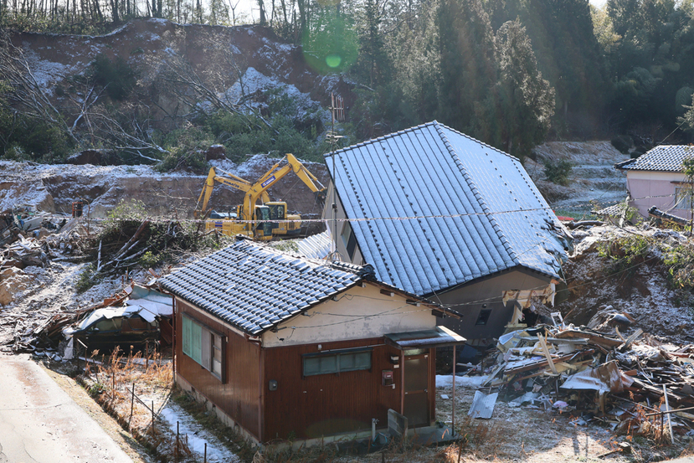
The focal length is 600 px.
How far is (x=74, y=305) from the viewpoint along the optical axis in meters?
20.2

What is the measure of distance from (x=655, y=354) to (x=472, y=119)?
27.4 meters

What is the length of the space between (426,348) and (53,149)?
3621cm

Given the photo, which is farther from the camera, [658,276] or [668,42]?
[668,42]

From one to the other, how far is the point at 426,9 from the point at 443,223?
3184 centimetres

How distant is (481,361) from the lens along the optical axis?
16.1 meters

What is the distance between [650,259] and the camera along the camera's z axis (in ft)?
65.4

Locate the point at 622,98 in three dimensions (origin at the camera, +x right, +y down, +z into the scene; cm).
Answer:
(2498, -1208, 5457)

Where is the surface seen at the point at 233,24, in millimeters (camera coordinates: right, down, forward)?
(-11560, -21155, 61491)

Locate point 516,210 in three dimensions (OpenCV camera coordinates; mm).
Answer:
(5391, -669, 19246)

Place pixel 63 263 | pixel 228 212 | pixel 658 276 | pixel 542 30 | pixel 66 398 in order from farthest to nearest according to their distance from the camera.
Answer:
pixel 542 30, pixel 228 212, pixel 63 263, pixel 658 276, pixel 66 398

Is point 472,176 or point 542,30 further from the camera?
point 542,30

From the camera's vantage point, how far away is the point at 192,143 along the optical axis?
38214 millimetres

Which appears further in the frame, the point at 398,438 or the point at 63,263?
the point at 63,263

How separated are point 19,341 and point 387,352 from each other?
1180 centimetres

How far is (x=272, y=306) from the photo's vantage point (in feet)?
34.9

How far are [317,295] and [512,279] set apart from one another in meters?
8.73

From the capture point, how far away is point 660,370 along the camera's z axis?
43.2 feet

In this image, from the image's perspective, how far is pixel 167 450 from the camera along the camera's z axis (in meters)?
11.1

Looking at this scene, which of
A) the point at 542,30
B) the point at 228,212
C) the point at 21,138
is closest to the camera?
the point at 228,212

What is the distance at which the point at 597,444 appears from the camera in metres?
11.1

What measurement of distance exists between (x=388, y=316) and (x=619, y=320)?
872 centimetres

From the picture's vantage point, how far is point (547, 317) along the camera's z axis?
59.3 ft
